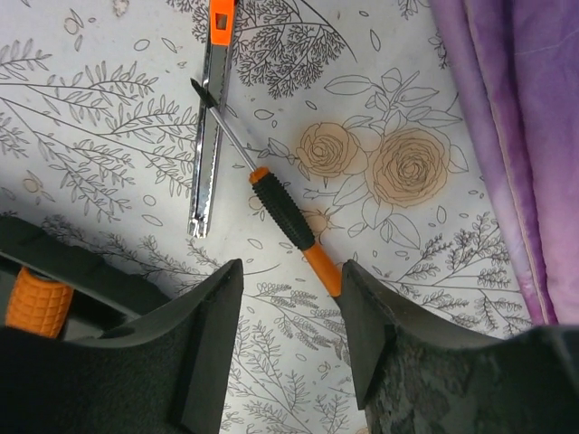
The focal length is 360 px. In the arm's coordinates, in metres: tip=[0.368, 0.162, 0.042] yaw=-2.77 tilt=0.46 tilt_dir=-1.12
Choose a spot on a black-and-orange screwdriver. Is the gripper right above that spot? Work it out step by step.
Black-and-orange screwdriver: pixel (276, 199)
Where the gripper would land: (294, 235)
Gap right in the picture ≈ -0.009 m
Gap up in the picture ≈ 0.019 m
Picture right, in the arm's axes = (cos(yaw), sin(yaw)) = (cos(-2.77), sin(-2.77)) = (-0.932, -0.363)
Picture up, in the arm's axes = (-sin(yaw), cos(yaw)) = (0.363, -0.932)
Move = gap right × picture right + gap up × picture up = -0.009 × (-0.932, -0.363) + 0.019 × (0.363, -0.932) = (0.015, -0.014) m
New position = tip + move = (0.368, 0.162) + (0.015, -0.014) = (0.383, 0.148) m
Length of the move = √(0.015² + (-0.014)²) = 0.021 m
Lined up (within 0.02 m)? 0.021 ≥ 0.02, so no
